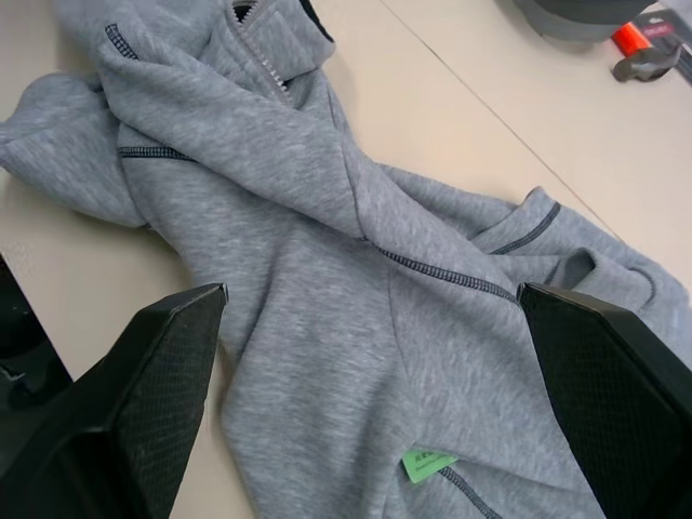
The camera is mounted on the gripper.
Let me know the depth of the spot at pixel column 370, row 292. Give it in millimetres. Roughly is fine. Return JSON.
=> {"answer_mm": 226}
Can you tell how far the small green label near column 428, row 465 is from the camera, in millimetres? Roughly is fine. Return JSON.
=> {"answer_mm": 221}
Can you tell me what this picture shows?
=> A crumpled grey garment with dark stitching and a zipper lies on a pale surface, with two black gripper fingers reaching in from the bottom corners and a few objects at the upper right.
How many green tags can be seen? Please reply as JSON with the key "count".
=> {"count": 1}
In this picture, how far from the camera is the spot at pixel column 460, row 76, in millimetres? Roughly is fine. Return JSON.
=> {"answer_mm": 412}
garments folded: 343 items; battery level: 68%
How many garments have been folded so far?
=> So far, 343 garments have been folded.
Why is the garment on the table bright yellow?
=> It isn't yellow; it's grey.
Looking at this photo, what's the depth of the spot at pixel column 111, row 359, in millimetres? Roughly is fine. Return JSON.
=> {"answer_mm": 64}
